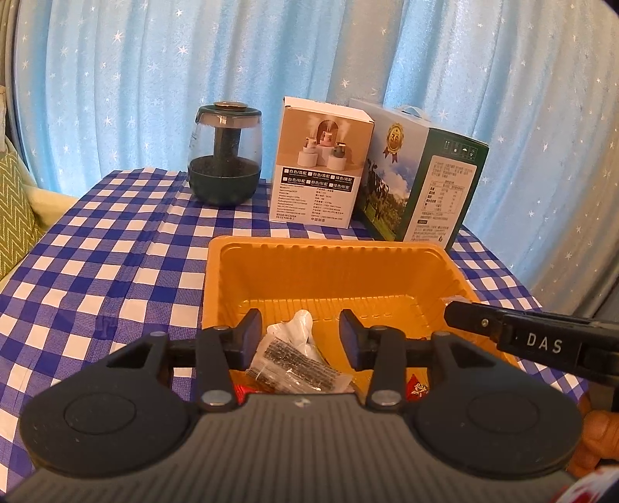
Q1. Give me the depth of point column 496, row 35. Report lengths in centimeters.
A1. Roughly 42.9 cm from the viewpoint.

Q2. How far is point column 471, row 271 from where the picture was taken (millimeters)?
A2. Estimated at 427 mm.

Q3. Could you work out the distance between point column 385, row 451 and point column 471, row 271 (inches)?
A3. I get 18.5 in.

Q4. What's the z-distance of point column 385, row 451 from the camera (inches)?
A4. Looks like 1.7 in.

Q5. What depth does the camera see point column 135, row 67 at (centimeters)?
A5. 60.2 cm from the camera.

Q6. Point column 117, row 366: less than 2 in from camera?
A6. No.

